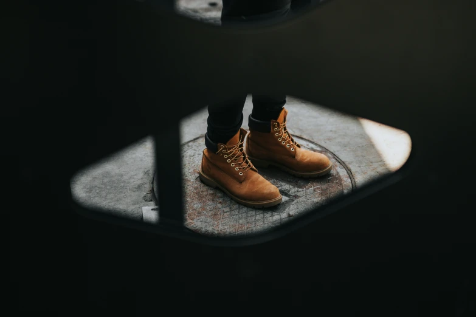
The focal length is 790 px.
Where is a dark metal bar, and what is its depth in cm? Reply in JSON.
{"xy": [169, 176], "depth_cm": 248.0}
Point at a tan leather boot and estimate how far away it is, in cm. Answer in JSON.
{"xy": [282, 149], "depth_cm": 270.1}
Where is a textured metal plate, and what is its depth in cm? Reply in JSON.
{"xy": [250, 219], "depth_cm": 253.1}
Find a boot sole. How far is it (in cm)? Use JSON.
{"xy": [237, 199], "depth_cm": 259.4}
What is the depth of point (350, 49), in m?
1.614
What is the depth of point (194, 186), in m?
2.685
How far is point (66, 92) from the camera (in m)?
1.595
